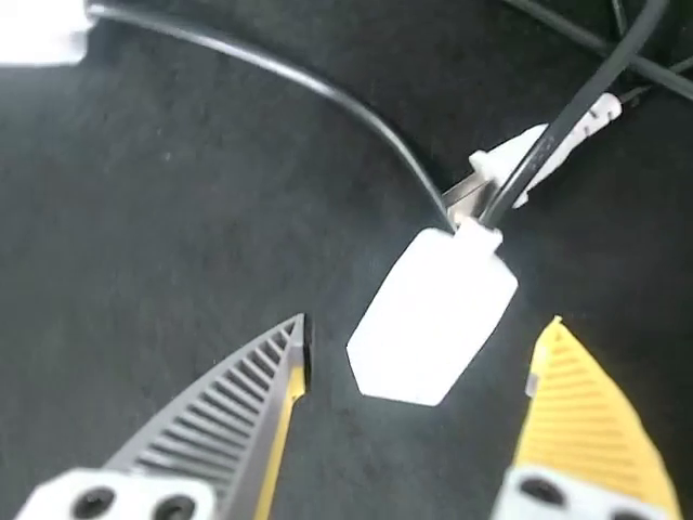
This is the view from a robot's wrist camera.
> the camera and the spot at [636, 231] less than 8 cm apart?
no
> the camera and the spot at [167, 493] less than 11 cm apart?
yes
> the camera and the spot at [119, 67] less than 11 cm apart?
no
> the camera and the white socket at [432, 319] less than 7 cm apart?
no
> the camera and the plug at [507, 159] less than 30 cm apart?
yes
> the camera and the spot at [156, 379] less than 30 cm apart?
yes
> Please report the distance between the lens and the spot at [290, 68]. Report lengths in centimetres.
15 cm
